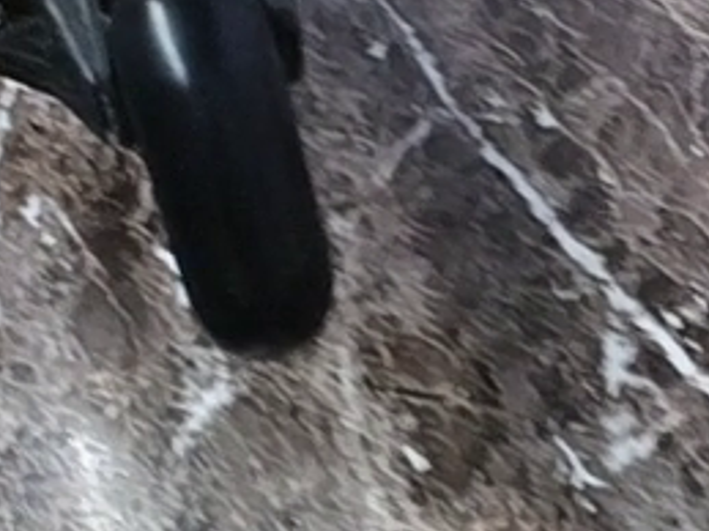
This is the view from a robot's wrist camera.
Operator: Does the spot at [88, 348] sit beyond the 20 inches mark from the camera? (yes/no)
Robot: No.
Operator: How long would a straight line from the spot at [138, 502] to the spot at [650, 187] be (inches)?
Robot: 7.5
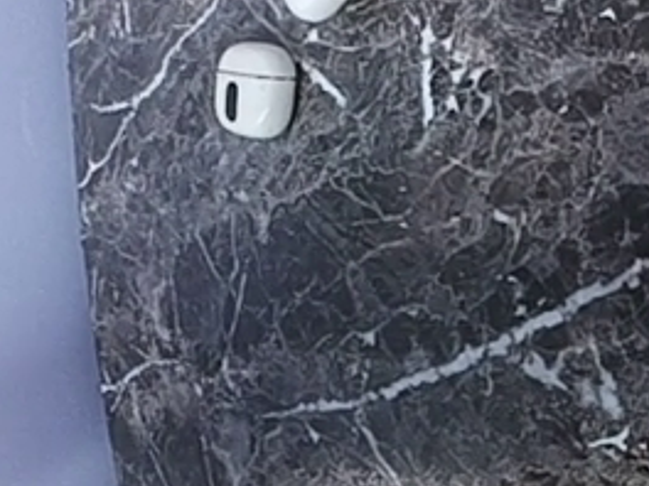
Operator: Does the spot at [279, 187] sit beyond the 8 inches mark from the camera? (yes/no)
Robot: Yes.
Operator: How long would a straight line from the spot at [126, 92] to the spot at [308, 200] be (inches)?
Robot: 9.3
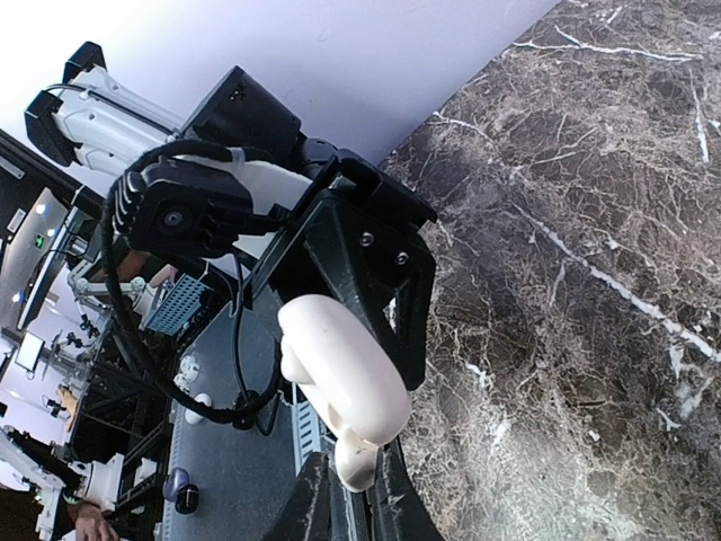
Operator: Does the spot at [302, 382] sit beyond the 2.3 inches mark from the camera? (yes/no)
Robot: Yes.
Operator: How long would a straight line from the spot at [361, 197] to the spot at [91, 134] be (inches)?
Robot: 10.1
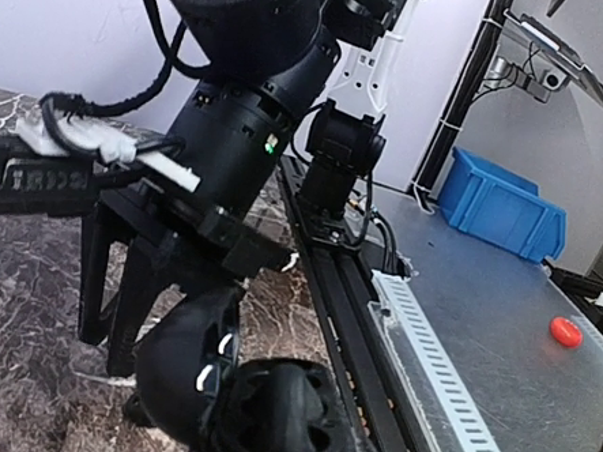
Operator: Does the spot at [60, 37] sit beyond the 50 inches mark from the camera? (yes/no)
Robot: No.
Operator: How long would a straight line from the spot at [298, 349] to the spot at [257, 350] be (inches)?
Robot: 1.4
